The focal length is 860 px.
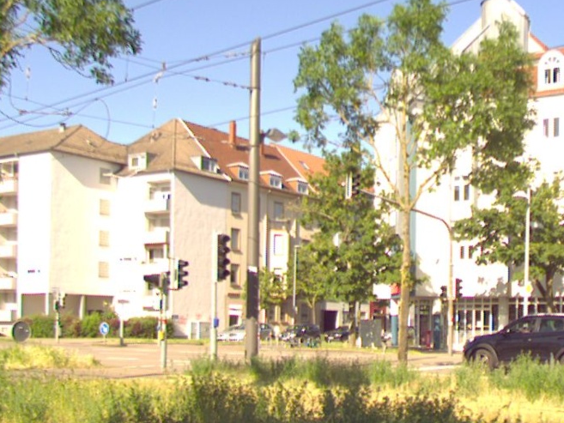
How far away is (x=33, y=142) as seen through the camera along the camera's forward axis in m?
79.6

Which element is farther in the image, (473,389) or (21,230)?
(21,230)

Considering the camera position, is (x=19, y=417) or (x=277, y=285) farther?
(x=277, y=285)

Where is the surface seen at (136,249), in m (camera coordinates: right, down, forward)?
(-12.29, 3.30, 75.57)

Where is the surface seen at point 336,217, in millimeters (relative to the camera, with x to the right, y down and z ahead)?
(2678, 290, 40734)

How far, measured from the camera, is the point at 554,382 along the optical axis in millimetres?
13613

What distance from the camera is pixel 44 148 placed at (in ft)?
247

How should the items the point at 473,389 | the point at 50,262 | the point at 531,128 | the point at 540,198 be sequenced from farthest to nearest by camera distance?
the point at 50,262, the point at 540,198, the point at 531,128, the point at 473,389

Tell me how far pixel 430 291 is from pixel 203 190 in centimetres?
3291

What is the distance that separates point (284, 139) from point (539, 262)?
18.1 metres

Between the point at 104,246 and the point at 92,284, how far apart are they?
3496 millimetres

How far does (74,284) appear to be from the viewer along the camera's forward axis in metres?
73.5

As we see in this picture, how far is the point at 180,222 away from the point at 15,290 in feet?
47.8

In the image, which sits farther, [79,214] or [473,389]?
[79,214]

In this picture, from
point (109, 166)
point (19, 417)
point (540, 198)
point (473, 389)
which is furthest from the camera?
point (109, 166)

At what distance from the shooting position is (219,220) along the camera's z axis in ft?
256

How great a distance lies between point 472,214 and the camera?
46.8 meters

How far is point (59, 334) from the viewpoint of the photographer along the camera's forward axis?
58.2 meters

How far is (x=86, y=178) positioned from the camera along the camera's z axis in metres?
75.4

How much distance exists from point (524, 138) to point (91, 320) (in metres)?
55.6

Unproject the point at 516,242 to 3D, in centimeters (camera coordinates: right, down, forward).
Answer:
(1164, 144, 4146)

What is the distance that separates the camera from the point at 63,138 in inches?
3041

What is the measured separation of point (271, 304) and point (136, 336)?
1174 centimetres
